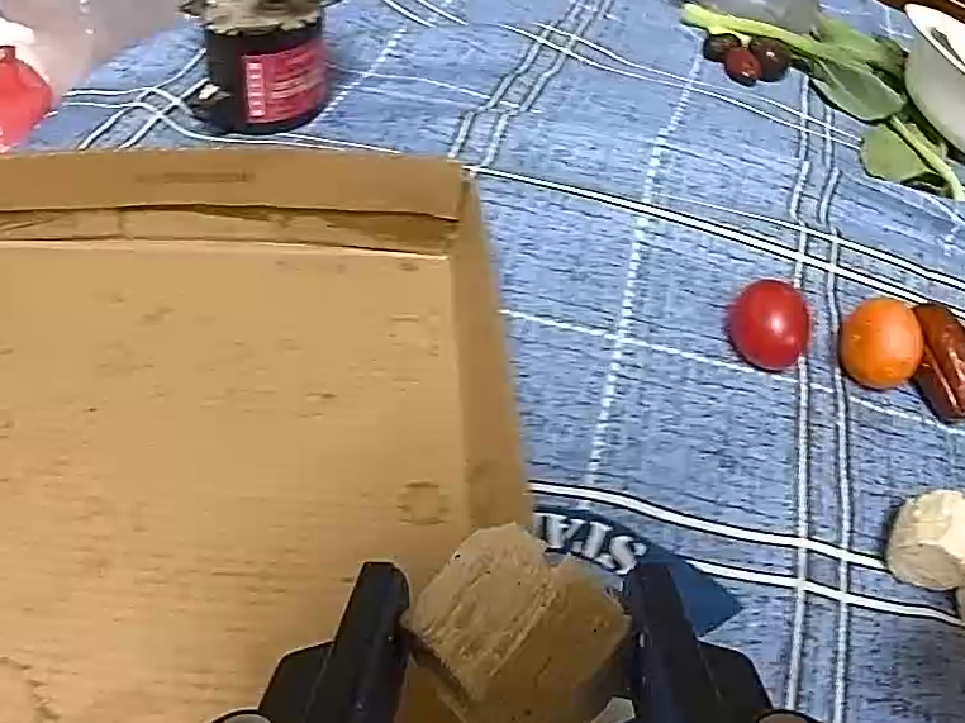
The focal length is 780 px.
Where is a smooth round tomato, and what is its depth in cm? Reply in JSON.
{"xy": [765, 322], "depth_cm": 26.0}
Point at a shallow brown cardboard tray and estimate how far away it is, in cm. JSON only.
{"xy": [96, 447], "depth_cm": 20.5}
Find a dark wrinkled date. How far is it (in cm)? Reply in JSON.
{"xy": [947, 379], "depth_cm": 25.9}
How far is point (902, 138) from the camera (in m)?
0.414
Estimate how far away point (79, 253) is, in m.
0.256
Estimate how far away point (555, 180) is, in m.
0.326
